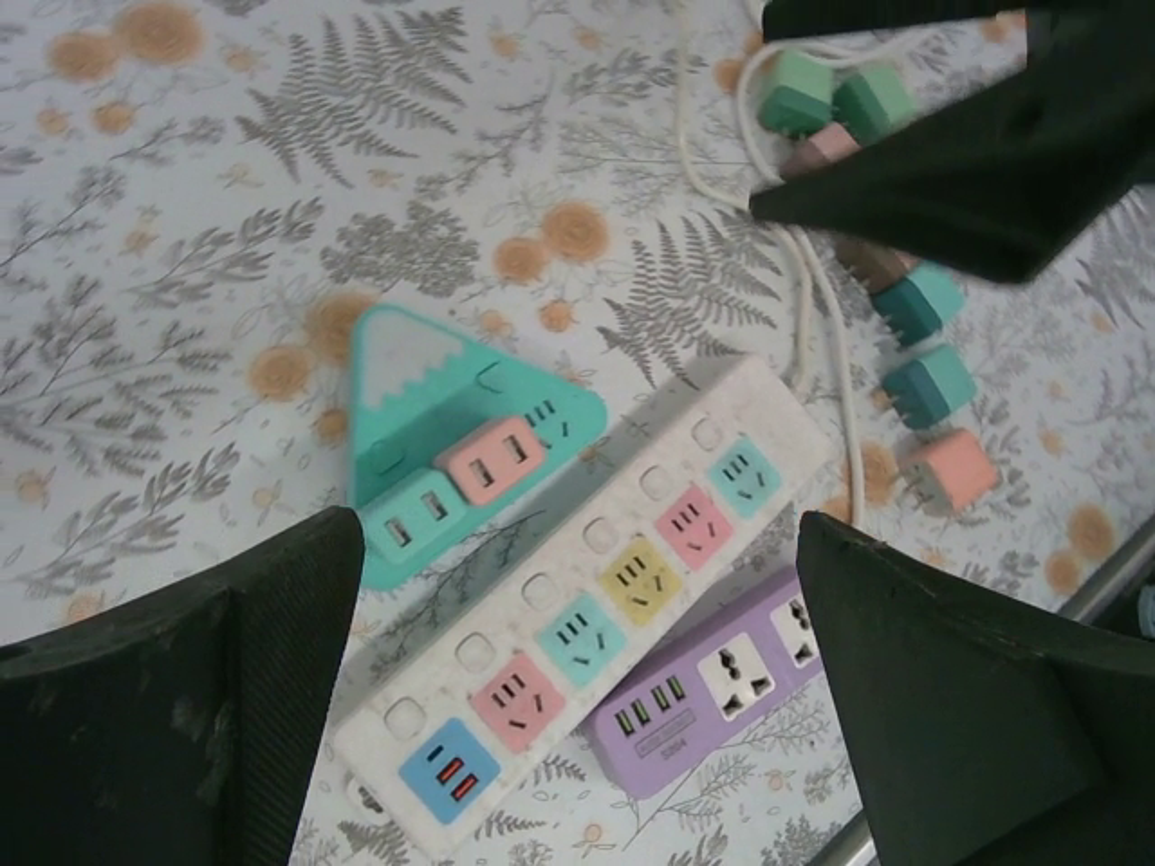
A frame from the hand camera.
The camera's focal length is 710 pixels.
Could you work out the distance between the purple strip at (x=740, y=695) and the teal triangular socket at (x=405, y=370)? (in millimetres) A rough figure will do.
Roughly 235 millimetres.
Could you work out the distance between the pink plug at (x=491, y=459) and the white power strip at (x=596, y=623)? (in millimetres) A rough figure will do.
Roughly 107 millimetres.
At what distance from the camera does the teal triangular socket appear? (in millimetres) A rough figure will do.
Roughly 335 millimetres.
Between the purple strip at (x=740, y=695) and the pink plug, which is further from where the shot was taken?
The purple strip.
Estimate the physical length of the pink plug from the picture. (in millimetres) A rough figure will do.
Roughly 41 millimetres.
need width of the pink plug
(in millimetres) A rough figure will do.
Roughly 28 millimetres.
